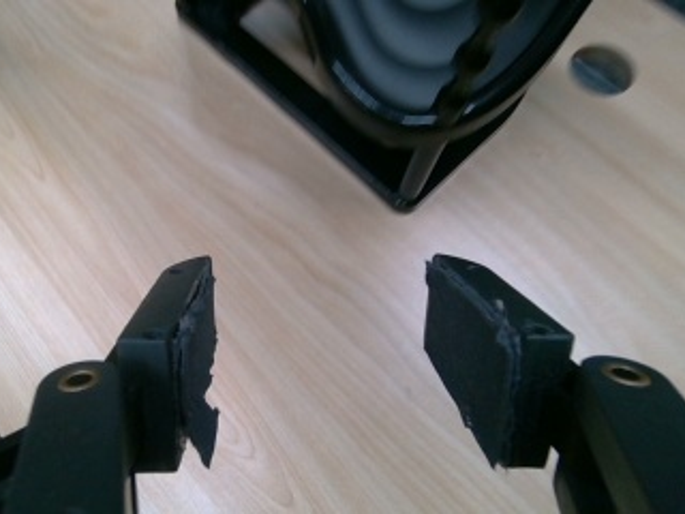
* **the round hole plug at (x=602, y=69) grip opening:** 49 millimeters
